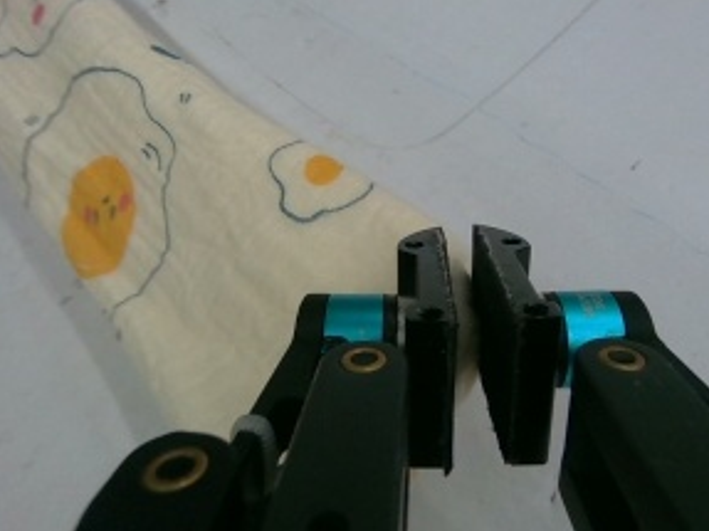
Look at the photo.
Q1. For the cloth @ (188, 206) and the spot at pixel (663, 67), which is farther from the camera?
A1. The spot at pixel (663, 67)

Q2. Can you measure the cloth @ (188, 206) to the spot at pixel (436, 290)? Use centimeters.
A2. Approx. 8.3 cm

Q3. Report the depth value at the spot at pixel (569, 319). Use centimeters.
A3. Approx. 7.7 cm

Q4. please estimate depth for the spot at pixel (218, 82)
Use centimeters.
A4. Approx. 22.4 cm

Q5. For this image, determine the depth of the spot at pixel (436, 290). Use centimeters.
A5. Approx. 8.3 cm

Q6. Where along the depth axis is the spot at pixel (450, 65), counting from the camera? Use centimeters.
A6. Approx. 19.5 cm

